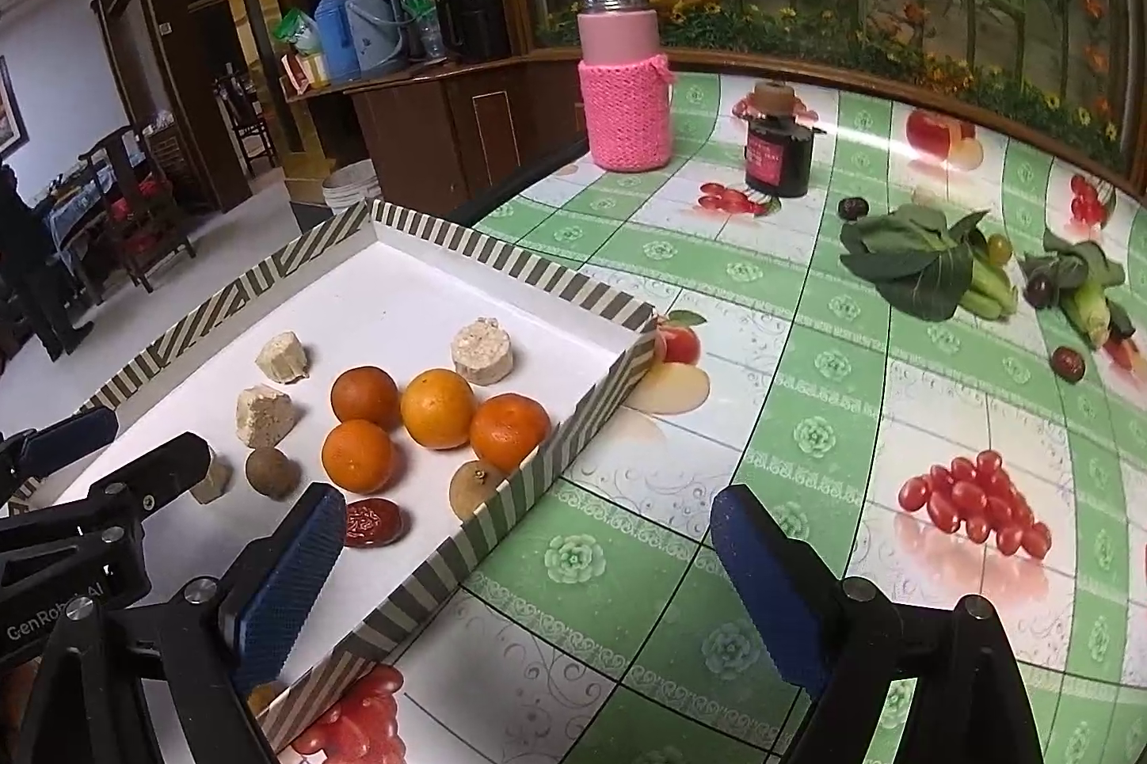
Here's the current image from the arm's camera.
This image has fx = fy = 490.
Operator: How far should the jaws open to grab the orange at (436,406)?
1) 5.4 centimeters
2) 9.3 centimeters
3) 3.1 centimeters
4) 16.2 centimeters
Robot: 3
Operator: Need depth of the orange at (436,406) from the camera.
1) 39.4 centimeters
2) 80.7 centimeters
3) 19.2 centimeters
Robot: 3
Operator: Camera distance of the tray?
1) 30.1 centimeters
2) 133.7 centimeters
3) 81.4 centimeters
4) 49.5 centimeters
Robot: 1
